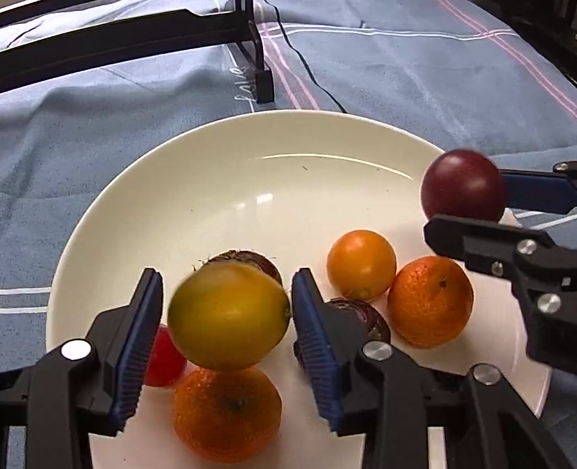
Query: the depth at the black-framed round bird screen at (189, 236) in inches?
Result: can't see any black-framed round bird screen
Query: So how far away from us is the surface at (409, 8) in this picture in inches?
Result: around 19.3 in
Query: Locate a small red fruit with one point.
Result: (164, 357)
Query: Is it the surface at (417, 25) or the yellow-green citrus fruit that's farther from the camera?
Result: the surface at (417, 25)
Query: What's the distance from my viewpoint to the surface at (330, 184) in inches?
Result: around 9.5 in
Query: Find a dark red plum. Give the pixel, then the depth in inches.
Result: (465, 185), 5.5 in
